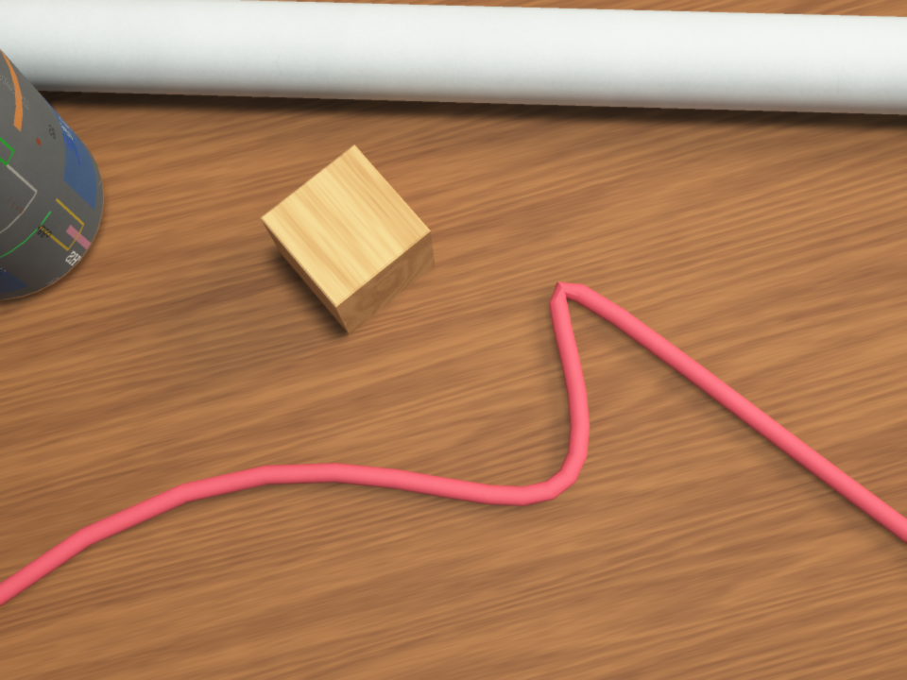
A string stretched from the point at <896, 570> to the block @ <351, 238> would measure 6.2 inches.
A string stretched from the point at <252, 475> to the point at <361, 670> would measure 2.2 inches.
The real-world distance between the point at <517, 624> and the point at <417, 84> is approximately 5.5 inches.
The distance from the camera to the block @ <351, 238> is 10.3 inches.
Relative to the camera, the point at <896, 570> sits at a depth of 10.6 inches.
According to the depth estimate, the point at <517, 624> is 10.6 inches from the camera.
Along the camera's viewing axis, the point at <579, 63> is 10.9 inches out.
